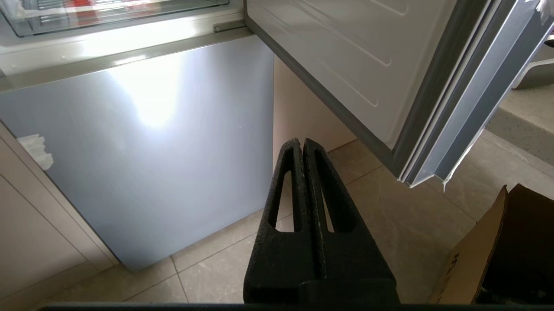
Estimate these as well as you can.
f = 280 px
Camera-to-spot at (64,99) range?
~0.569 metres.
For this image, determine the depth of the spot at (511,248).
~0.954 metres.
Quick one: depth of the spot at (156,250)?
~1.025 metres.
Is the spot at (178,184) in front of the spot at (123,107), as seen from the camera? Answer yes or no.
No.
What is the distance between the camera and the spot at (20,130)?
~0.562 metres.
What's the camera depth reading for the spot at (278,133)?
~1.126 metres.
